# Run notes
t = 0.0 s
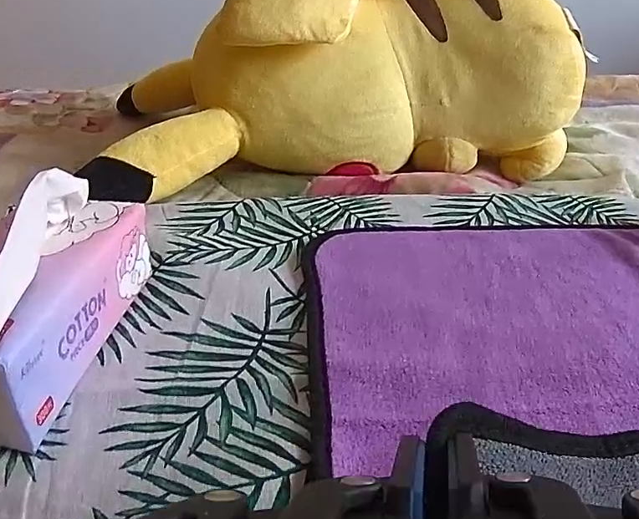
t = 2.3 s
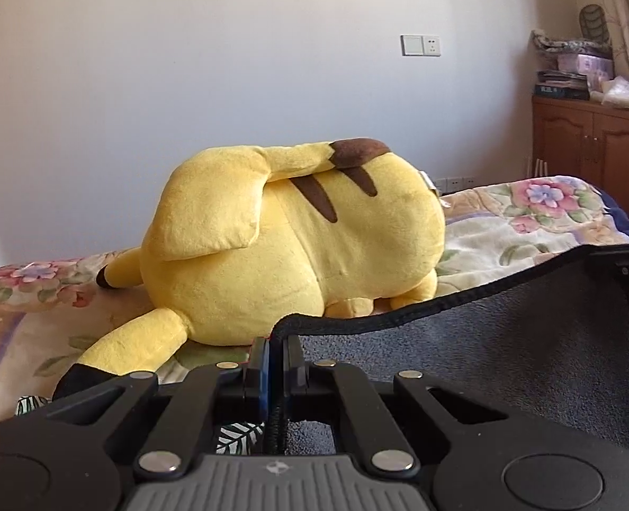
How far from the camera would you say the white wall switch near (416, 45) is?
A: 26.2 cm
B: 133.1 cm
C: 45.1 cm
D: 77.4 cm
B
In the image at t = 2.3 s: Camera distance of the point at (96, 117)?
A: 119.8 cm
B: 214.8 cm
A
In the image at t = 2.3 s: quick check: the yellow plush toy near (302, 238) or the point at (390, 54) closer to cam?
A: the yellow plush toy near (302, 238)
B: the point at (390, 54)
A
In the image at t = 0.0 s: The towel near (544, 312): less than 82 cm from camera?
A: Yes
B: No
A
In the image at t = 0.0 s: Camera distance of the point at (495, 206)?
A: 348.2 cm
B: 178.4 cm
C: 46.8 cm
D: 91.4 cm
C
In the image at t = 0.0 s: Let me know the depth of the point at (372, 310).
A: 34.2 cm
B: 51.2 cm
A
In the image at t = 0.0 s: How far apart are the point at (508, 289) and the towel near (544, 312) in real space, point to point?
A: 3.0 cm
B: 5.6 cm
A
